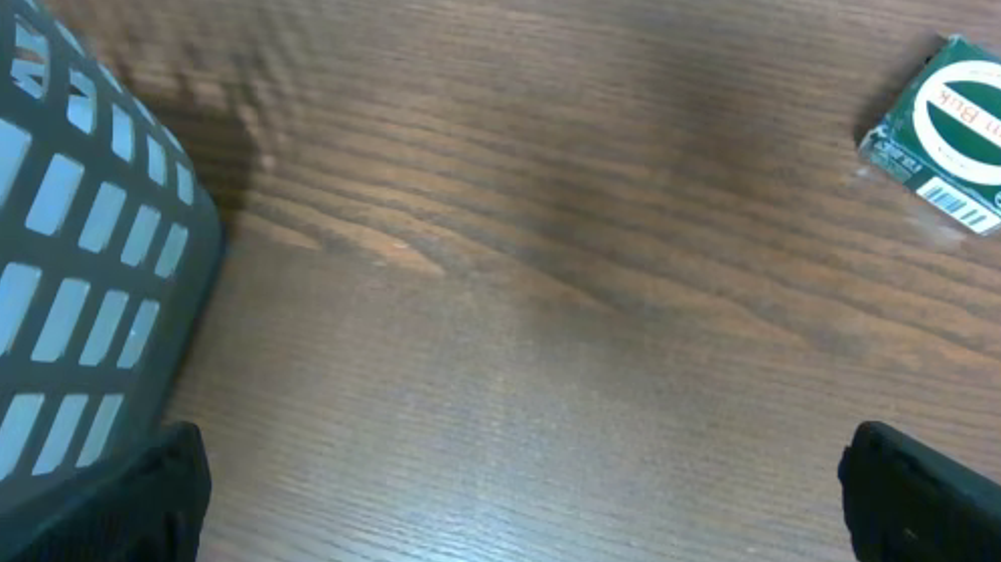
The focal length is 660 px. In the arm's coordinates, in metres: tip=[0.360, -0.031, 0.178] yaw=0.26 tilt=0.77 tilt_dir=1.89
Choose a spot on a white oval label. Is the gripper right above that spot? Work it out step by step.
White oval label: at (975, 129)
Going straight down, the gripper lands at: (543, 450)
Offset right in the image ≈ 0.184 m
Offset up in the image ≈ 0.130 m
Image right, in the arm's axes = (cos(yaw), sin(yaw)) = (cos(0.26), sin(0.26)) = (0.966, 0.257)
Image up, in the arm's axes = (-sin(yaw), cos(yaw)) = (-0.257, 0.966)
Move = offset right * image right + offset up * image up = 0.184 * (0.966, 0.257) + 0.130 * (-0.257, 0.966) = (0.144, 0.173) m
New position = tip + move = (0.360, -0.031) + (0.144, 0.173) = (0.504, 0.142) m
Length of the move = sqrt(0.144^2 + 0.173^2) = 0.225 m
Lined up (within 0.02 m)? 0.225 >= 0.02, so no
